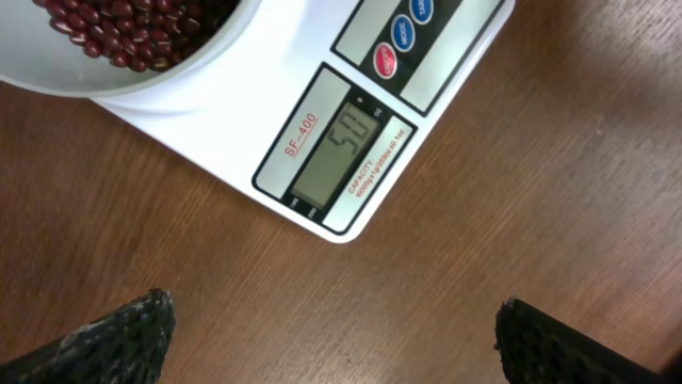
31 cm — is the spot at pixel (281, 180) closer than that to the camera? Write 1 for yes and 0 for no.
1
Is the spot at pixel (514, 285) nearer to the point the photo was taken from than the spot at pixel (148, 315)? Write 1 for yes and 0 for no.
0
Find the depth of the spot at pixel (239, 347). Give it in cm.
21.4
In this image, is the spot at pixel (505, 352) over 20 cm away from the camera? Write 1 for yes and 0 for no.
0
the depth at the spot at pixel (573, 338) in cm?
7.1
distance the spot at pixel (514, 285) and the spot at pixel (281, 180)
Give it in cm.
15.0
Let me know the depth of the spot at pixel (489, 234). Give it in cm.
19.8
